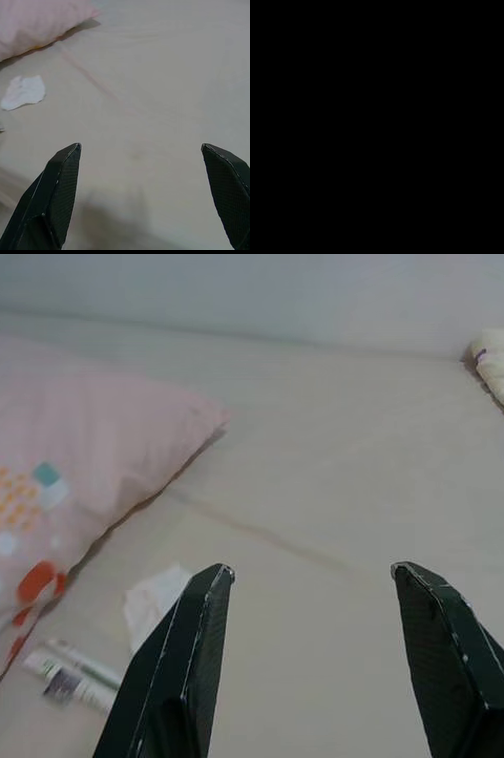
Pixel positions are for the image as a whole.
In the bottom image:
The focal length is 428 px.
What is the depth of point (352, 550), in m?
0.521
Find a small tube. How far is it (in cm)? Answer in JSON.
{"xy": [75, 673], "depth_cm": 36.8}
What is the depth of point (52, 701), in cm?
36.1
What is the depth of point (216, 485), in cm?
57.4
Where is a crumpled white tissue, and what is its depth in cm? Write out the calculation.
Location: (153, 593)
Endpoints: (126, 627), (177, 564)
Size in pixels = sqrt((177 - 126)^2 + (627 - 564)^2) = 81 px
True size: about 8.5 cm
Distance from the camera = focal length * true size / size in pixels = 428 * 8.5 / 81 = 44.9 cm
